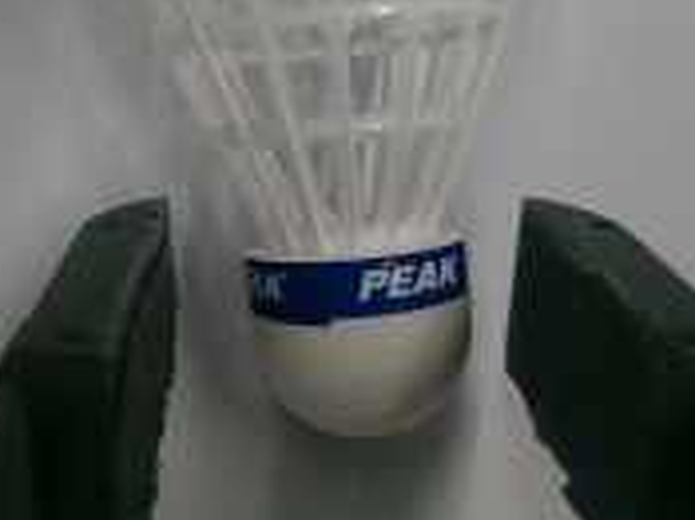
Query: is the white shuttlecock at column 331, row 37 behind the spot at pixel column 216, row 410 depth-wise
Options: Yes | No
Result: No
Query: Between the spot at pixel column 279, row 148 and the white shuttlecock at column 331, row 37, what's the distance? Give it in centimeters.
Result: 1.3 centimeters
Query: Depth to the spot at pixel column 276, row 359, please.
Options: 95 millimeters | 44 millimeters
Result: 95 millimeters
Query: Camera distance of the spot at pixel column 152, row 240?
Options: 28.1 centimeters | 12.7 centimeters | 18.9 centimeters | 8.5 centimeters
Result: 8.5 centimeters
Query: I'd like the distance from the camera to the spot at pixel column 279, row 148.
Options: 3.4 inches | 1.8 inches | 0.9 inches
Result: 3.4 inches
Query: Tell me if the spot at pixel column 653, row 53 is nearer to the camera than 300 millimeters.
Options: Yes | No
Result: Yes
